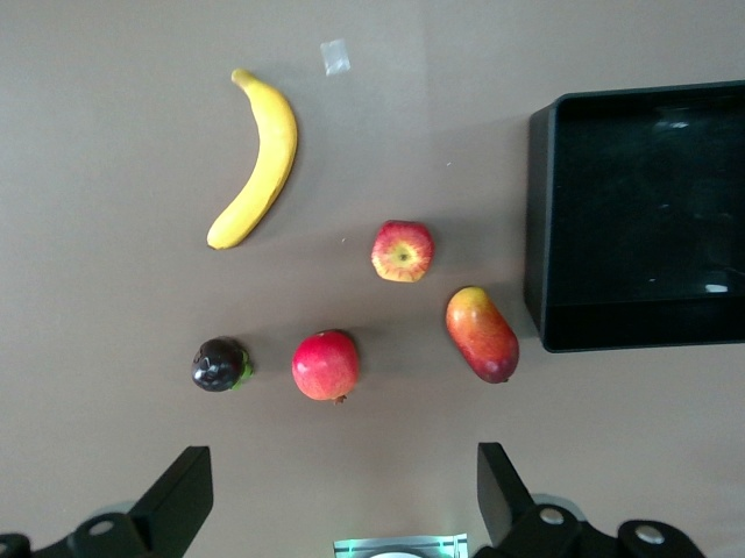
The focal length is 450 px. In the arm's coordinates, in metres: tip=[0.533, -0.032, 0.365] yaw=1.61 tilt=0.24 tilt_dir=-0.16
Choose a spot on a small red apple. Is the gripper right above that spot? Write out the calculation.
Small red apple: pixel (404, 244)
Going straight down, the gripper lands at: (379, 247)
Gap right in the image ~ 0.025 m
Gap up in the image ~ 0.003 m
Image right, in the arm's axes = (cos(yaw), sin(yaw)) = (cos(1.61), sin(1.61)) = (-0.039, 0.999)
Image up, in the arm's axes = (-sin(yaw), cos(yaw)) = (-0.999, -0.039)
Move = gap right * image right + gap up * image up = 0.025 * (-0.039, 0.999) + 0.003 * (-0.999, -0.039) = (-0.004, 0.025) m
Target = tip + move = (0.533, -0.032) + (-0.004, 0.025) = (0.529, -0.007) m
Length of the move = sqrt((-0.004)**2 + 0.025**2) = 0.025 m
Lined up (within 0.02 m)? 0.025 >= 0.02, so no
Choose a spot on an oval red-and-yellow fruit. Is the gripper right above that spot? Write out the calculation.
Oval red-and-yellow fruit: pixel (480, 330)
Going straight down, the gripper lands at: (379, 247)
Gap right in the image ~ 0.108 m
Gap up in the image ~ -0.098 m
Image right, in the arm's axes = (cos(yaw), sin(yaw)) = (cos(1.61), sin(1.61)) = (-0.039, 0.999)
Image up, in the arm's axes = (-sin(yaw), cos(yaw)) = (-0.999, -0.039)
Move = gap right * image right + gap up * image up = 0.108 * (-0.039, 0.999) + (-0.098) * (-0.999, -0.039) = (0.094, 0.112) m
Target = tip + move = (0.533, -0.032) + (0.094, 0.112) = (0.627, 0.080) m
Length of the move = sqrt(0.094**2 + 0.112**2) = 0.146 m
Lined up (within 0.02 m)? 0.146 >= 0.02, so no
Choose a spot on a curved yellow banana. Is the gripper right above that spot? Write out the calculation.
Curved yellow banana: pixel (241, 215)
Going straight down, the gripper lands at: (379, 247)
Gap right in the image ~ -0.147 m
Gap up in the image ~ 0.032 m
Image right, in the arm's axes = (cos(yaw), sin(yaw)) = (cos(1.61), sin(1.61)) = (-0.039, 0.999)
Image up, in the arm's axes = (-sin(yaw), cos(yaw)) = (-0.999, -0.039)
Move = gap right * image right + gap up * image up = -0.147 * (-0.039, 0.999) + 0.032 * (-0.999, -0.039) = (-0.026, -0.148) m
Target = tip + move = (0.533, -0.032) + (-0.026, -0.148) = (0.507, -0.180) m
Length of the move = sqrt((-0.026)**2 + (-0.148)**2) = 0.150 m
Lined up (within 0.02 m)? 0.150 >= 0.02, so no
